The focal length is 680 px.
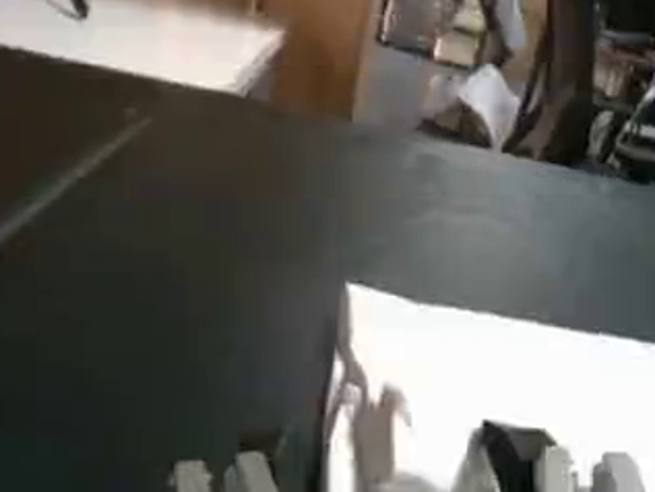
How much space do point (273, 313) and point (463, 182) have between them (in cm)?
23.0

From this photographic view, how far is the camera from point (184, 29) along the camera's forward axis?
0.86m

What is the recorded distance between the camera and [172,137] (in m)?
0.46

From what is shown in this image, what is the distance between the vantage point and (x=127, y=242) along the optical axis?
12.99 inches

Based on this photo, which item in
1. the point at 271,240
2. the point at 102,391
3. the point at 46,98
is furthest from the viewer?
the point at 46,98

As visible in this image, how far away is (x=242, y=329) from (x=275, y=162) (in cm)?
19.1

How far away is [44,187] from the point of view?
1.203 ft

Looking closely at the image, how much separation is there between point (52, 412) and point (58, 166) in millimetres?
206

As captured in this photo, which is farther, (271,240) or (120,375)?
(271,240)

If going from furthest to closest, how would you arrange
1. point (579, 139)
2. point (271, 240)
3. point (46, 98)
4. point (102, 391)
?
point (579, 139) → point (46, 98) → point (271, 240) → point (102, 391)

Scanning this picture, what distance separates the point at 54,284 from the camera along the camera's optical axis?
289 mm

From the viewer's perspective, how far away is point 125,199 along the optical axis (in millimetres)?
370

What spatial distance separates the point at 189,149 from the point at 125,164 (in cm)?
4.9

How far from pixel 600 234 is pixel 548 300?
11.5 centimetres

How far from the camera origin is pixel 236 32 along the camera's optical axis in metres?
0.91

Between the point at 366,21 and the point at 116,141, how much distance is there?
69.6 cm

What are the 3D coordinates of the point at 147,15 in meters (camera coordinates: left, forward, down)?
(0.229, 0.899, -0.294)

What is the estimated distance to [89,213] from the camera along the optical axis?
0.35 meters

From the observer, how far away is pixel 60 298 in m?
0.28

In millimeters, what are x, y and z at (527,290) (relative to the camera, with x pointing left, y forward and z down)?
(-106, 353, 24)

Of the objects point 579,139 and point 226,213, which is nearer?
point 226,213

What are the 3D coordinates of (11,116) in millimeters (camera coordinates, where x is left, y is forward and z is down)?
(200, 446, -81)

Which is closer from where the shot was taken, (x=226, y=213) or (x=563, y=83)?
(x=226, y=213)
